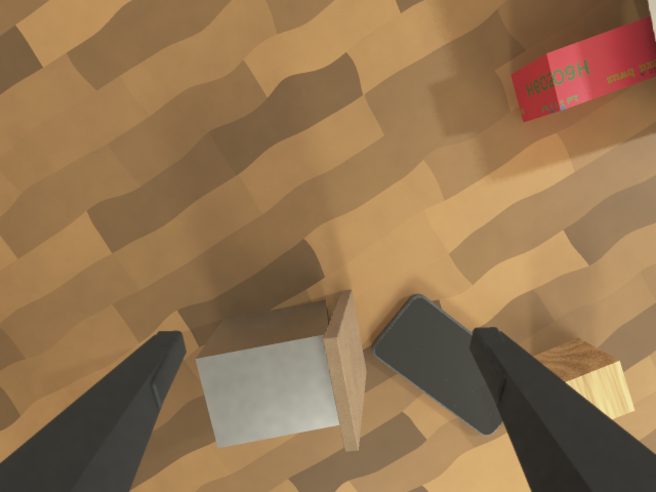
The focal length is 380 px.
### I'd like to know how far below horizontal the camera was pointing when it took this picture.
Around 81 degrees.

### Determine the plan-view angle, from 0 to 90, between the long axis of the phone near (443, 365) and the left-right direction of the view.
Around 38 degrees.

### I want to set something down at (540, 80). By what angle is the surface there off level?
Around 90 degrees.

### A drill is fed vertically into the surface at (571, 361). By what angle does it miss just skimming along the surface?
Around 0 degrees.

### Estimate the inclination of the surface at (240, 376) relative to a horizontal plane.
Around 0 degrees.

